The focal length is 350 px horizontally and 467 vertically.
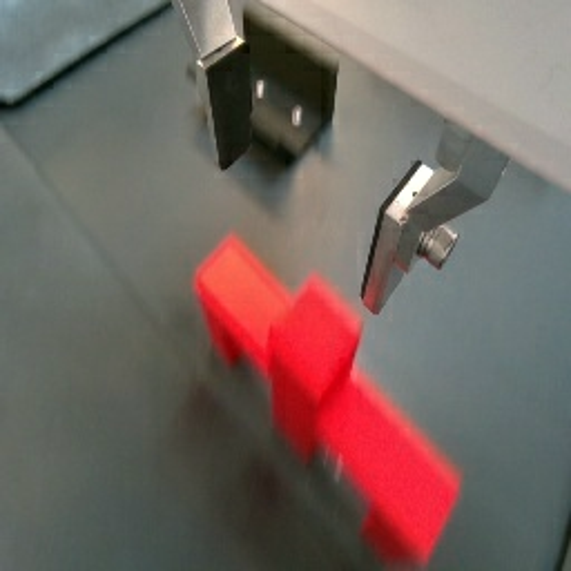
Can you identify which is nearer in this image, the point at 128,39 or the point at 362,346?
the point at 362,346

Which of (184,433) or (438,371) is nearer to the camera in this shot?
(184,433)

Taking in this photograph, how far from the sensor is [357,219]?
30.8 centimetres

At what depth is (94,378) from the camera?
0.733 feet

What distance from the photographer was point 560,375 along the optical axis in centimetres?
24.8

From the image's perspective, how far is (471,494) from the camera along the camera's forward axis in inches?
8.59

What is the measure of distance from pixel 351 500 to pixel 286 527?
0.043 meters

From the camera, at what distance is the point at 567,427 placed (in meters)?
0.234

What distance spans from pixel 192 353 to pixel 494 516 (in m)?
0.215

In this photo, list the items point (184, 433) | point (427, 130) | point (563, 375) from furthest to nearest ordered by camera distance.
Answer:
1. point (427, 130)
2. point (563, 375)
3. point (184, 433)

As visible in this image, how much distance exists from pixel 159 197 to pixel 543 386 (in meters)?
0.330

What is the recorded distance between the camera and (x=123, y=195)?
0.325 metres

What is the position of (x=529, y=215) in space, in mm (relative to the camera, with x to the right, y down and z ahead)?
(223, -47, 307)

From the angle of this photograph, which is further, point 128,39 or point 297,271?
point 128,39

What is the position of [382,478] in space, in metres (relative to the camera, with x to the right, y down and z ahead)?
(0.047, 0.066, 0.159)

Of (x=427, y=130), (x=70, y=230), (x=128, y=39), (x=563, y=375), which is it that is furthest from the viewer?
(x=128, y=39)

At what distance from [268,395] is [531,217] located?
0.856 feet

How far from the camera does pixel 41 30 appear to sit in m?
0.384

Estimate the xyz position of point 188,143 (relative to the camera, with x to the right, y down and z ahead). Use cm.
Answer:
(-9.2, -10.8, 35.2)

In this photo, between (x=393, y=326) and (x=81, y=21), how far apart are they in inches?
16.99

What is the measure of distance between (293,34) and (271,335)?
268mm

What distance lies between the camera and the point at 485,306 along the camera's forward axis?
10.68 inches

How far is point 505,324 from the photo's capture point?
265mm
